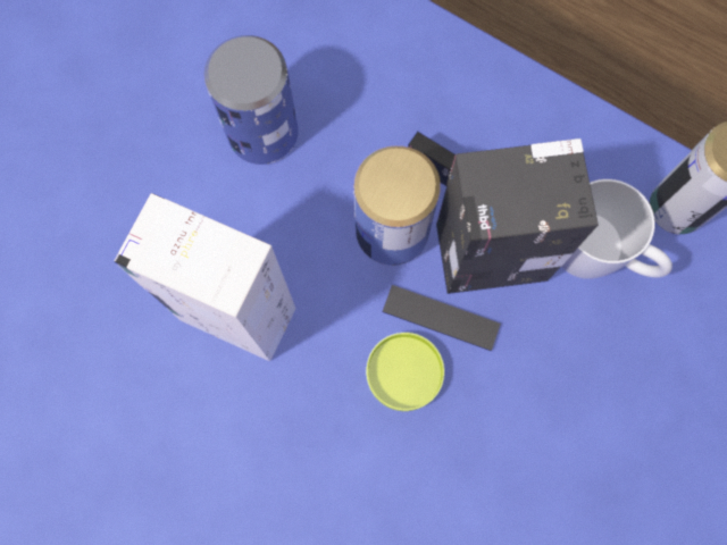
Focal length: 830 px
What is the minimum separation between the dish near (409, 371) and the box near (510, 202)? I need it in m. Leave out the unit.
0.047
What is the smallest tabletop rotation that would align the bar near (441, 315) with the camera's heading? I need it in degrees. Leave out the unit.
70
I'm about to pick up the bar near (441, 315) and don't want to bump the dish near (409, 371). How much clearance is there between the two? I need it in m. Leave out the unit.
0.012
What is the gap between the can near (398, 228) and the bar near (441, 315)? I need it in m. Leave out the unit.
0.017
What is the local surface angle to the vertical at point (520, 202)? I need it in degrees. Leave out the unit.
90
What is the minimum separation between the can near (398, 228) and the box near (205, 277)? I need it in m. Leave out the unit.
0.078
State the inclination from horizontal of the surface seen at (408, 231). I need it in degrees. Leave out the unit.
90
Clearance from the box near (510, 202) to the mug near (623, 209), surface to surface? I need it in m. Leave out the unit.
0.005
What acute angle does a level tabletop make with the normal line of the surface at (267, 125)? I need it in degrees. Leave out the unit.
0
